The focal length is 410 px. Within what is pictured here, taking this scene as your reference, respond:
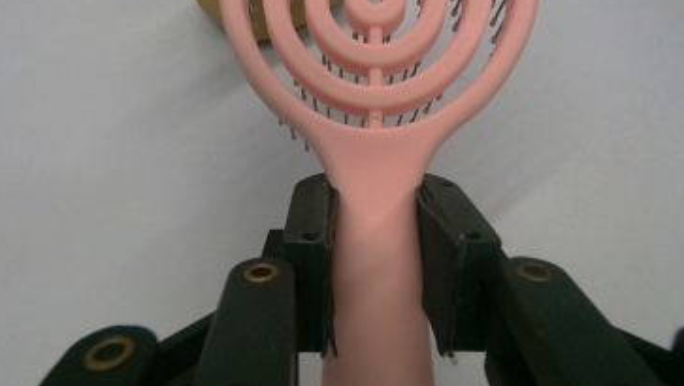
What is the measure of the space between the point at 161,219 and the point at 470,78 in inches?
6.22

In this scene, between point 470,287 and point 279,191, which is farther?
point 279,191

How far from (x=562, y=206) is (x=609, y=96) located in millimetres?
66

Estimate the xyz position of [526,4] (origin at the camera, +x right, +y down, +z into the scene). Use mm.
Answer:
(36, -37, 80)

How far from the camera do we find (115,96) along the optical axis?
0.199 meters

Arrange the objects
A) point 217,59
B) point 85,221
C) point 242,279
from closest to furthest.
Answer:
point 242,279 → point 85,221 → point 217,59

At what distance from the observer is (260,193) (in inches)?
6.91

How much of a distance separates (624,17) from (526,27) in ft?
0.606

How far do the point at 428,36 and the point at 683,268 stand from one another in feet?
0.489

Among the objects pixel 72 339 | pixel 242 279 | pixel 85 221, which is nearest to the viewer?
pixel 242 279

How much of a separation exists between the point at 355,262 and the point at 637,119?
0.176 meters

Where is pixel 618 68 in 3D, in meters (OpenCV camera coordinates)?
(0.135, -0.061, 0.201)

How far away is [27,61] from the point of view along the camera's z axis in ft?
0.693

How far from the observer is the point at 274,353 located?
0.173ft

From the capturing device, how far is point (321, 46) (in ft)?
0.275

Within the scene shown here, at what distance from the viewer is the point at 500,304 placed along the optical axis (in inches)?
2.68

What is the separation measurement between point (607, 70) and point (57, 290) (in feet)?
0.869

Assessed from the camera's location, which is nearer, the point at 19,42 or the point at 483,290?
the point at 483,290

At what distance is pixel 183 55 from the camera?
0.210 metres

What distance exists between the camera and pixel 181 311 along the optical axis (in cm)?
15.4

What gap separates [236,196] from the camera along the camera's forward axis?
0.175 metres

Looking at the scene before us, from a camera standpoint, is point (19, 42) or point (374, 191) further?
point (19, 42)

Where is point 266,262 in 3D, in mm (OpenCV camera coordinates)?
(-13, 12, 68)
